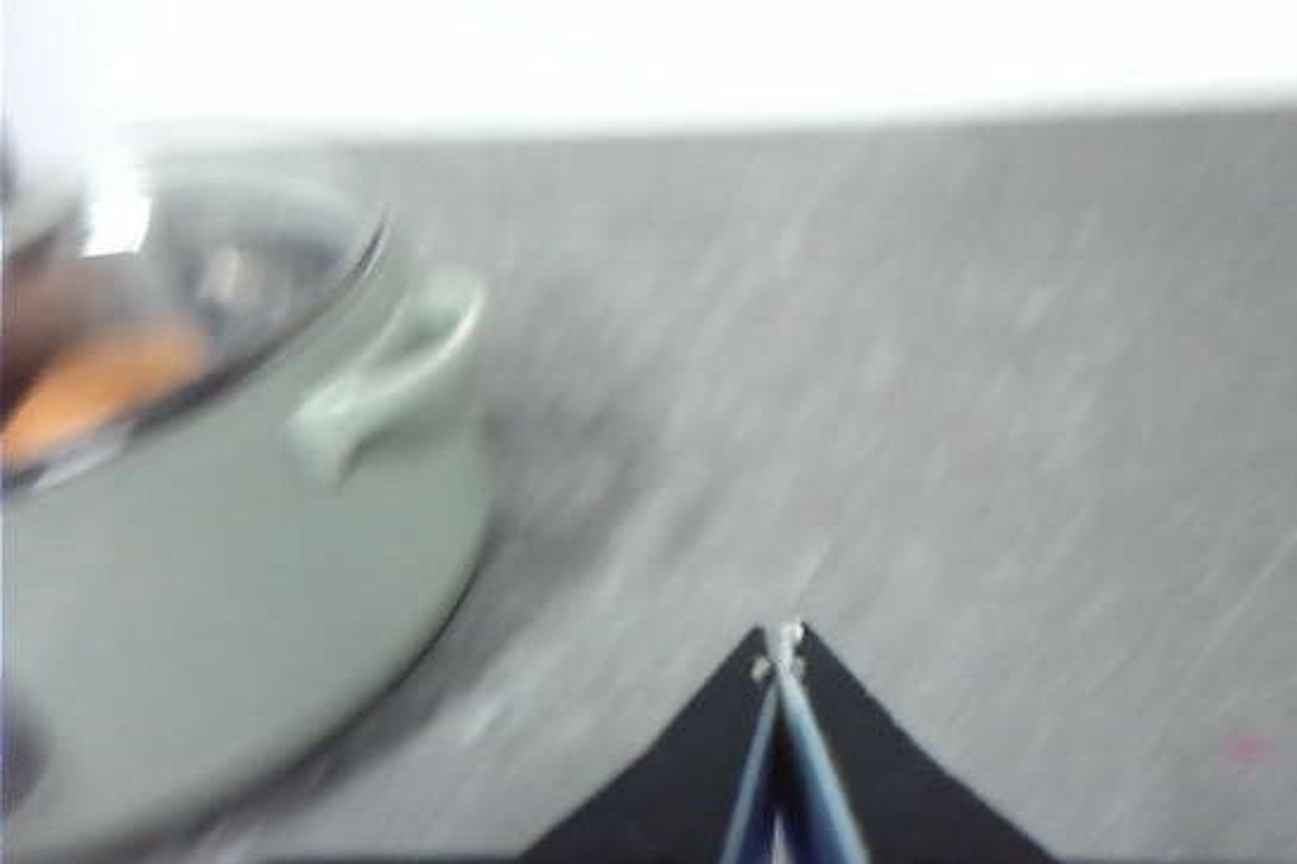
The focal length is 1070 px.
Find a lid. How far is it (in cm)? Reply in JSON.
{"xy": [155, 284], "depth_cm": 41.1}
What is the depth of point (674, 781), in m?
0.090
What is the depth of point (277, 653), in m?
0.313
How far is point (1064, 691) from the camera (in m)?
0.333
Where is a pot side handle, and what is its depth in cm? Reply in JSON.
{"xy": [410, 379], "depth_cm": 30.3}
